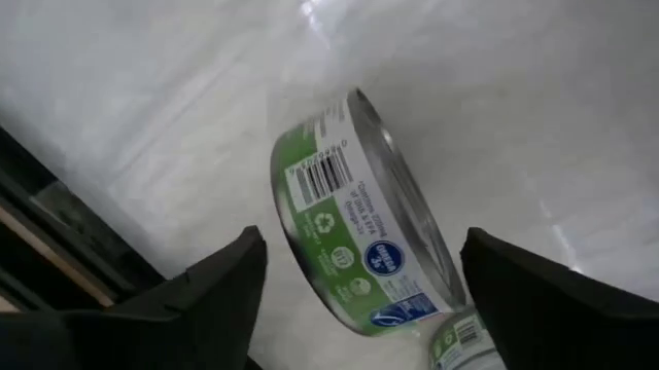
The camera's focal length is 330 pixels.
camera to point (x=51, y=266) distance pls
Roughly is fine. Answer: Point (x=51, y=266) sits about 7 inches away.
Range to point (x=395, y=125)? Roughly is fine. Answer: That's 6 inches.
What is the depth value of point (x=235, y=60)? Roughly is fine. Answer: About 6 inches from the camera.
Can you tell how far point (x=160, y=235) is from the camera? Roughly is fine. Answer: Its depth is about 7 inches.
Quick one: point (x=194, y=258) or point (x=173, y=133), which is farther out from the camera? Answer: Point (x=194, y=258) sits farther back.
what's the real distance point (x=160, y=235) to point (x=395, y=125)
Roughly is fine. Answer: Estimated: 6 inches.
